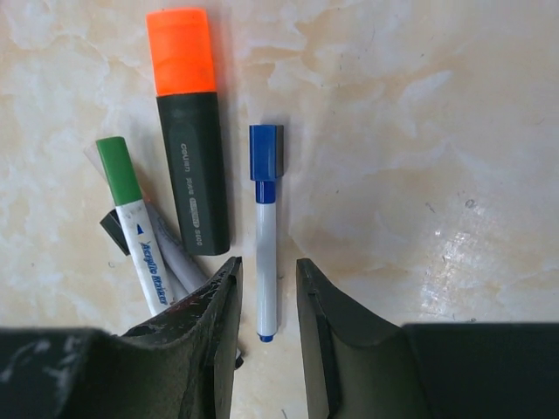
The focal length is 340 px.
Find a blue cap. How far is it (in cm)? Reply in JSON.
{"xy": [266, 137], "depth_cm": 13.7}
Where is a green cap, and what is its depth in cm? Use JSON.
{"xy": [113, 152], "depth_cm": 15.1}
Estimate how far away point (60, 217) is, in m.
0.199
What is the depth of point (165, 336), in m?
0.067
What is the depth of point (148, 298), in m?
0.165
